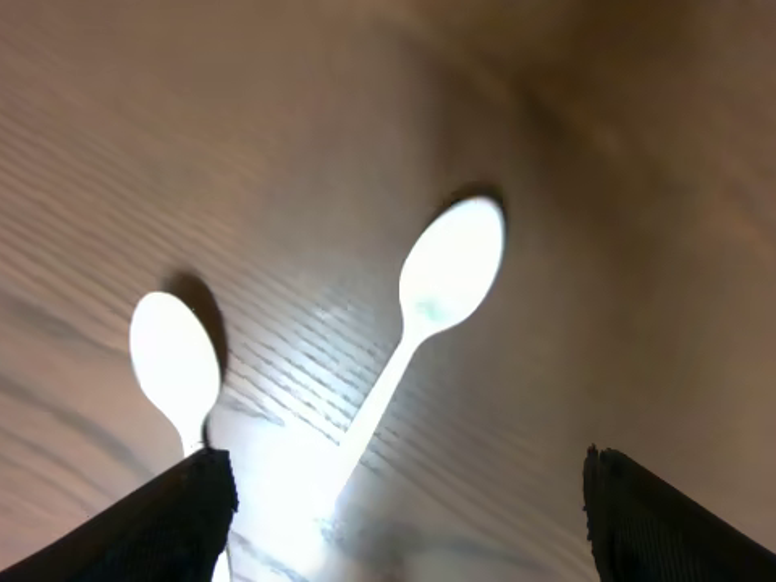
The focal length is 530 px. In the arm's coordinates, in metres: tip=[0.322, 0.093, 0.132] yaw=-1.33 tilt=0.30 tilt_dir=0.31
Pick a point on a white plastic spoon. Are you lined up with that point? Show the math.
White plastic spoon: at (448, 269)
Going straight down, the gripper lands at: (407, 318)
Offset right in the image: about 0.017 m
Offset up in the image: about 0.023 m
Image right, in the arm's axes = (cos(yaw), sin(yaw)) = (cos(-1.33), sin(-1.33)) = (0.238, -0.971)
Image up, in the arm's axes = (-sin(yaw), cos(yaw)) = (0.971, 0.238)
Move = offset right * image right + offset up * image up = 0.017 * (0.238, -0.971) + 0.023 * (0.971, 0.238) = (0.026, -0.011) m
Target = tip + move = (0.322, 0.093) + (0.026, -0.011) = (0.348, 0.082) m
Length of the move = sqrt(0.026^2 + (-0.011)^2) = 0.028 m
Lined up (within 0.02 m)? 0.028 >= 0.02, so no
